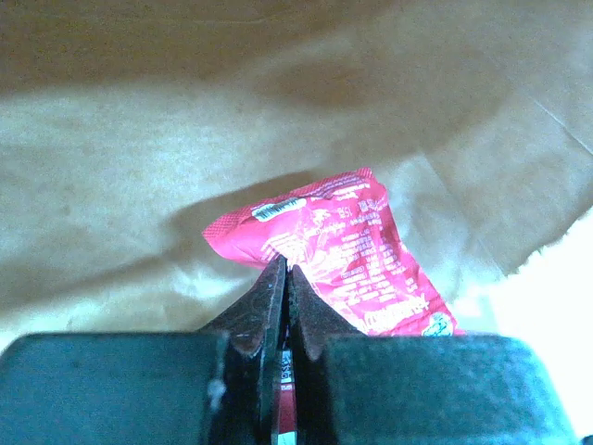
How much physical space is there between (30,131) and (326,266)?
0.622 ft

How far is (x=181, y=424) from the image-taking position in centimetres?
2.9

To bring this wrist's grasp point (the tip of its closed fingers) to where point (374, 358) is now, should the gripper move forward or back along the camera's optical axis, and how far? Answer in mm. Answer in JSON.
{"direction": "back", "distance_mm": 117}

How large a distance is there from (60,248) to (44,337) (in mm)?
201

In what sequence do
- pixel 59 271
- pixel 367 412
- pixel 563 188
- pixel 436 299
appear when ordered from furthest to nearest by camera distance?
pixel 563 188 → pixel 59 271 → pixel 436 299 → pixel 367 412

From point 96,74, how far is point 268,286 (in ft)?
0.647

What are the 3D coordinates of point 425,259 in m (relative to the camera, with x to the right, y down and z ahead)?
(0.094, 0.024, 0.251)

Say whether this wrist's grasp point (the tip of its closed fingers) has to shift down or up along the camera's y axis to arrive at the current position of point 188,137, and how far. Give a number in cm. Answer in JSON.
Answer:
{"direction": "up", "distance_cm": 7.6}

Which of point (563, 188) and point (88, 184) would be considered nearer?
point (88, 184)

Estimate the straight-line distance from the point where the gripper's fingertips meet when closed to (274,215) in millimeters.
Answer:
23

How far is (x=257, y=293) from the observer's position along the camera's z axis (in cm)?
10.5

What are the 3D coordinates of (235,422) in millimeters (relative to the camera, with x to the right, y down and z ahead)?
(-7, 24, 44)

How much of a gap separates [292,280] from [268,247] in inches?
1.28

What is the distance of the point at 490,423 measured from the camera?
0.029 m

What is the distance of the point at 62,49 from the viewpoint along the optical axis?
222mm

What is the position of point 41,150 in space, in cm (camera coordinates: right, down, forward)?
(-14.5, -4.3, 20.9)

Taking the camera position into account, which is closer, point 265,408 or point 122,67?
point 265,408

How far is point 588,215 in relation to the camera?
0.939 ft

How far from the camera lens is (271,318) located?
3.42 inches

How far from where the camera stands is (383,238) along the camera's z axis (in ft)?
0.534

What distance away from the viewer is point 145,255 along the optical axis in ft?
0.707

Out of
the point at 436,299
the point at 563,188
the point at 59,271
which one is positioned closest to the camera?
the point at 436,299

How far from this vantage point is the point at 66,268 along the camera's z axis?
8.02 inches

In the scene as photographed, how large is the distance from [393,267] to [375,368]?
0.134m

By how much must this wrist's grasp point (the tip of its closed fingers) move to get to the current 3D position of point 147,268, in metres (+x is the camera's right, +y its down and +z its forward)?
(-0.083, 0.007, 0.067)

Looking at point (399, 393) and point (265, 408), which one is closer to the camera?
point (399, 393)

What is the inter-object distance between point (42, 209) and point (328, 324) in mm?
194
